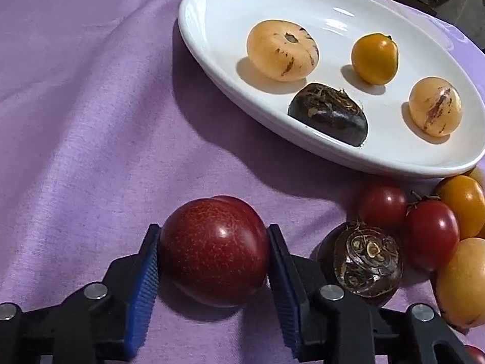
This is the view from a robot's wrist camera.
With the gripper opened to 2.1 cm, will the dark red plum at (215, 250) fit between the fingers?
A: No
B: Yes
A: No
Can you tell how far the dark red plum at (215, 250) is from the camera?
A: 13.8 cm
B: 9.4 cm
B: 9.4 cm
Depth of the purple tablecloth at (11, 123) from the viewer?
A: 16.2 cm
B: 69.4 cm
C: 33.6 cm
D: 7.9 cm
A: 16.2 cm
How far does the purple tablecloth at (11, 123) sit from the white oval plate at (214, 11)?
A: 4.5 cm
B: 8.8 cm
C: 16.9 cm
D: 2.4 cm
C: 16.9 cm
